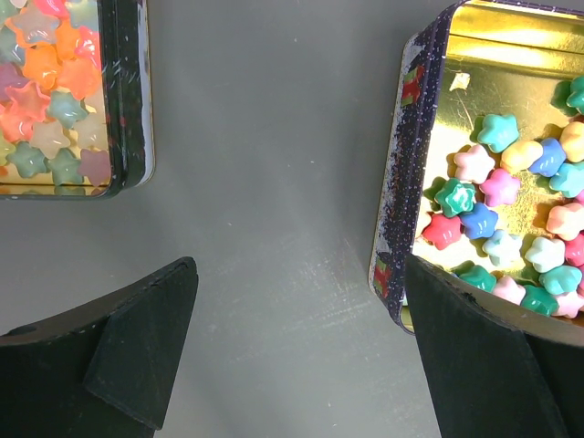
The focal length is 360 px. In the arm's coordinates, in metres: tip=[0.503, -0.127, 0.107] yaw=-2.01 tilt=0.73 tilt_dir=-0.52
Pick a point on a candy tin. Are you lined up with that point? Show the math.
Candy tin: pixel (487, 77)
Where the gripper would land if it went straight down: (290, 230)
Offset right in the picture ≈ 0.121 m
Offset up in the picture ≈ 0.095 m
Picture right, in the arm's axes = (cos(yaw), sin(yaw)) = (cos(-2.01), sin(-2.01)) = (-0.425, -0.905)
Picture up, in the arm's axes = (-sin(yaw), cos(yaw)) = (0.905, -0.425)
Move = offset right × picture right + offset up × picture up = 0.121 × (-0.425, -0.905) + 0.095 × (0.905, -0.425) = (0.035, -0.150) m
Goal = tip + move = (0.503, -0.127) + (0.035, -0.150) = (0.538, -0.277) m
Length of the move = √(0.035² + (-0.150)²) = 0.154 m
Lined up (within 0.02 m)? 0.154 ≥ 0.02, so no
